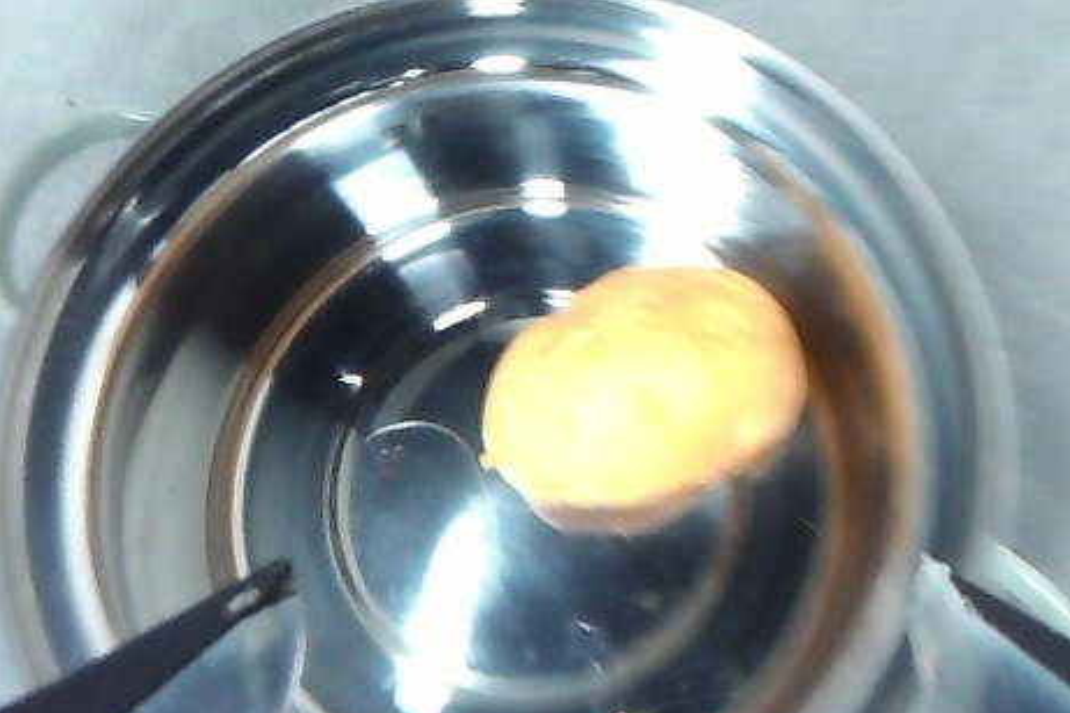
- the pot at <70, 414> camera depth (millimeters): 256
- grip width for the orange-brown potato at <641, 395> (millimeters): 89
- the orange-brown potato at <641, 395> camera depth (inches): 10.6
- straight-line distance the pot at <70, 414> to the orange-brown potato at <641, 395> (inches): 5.5
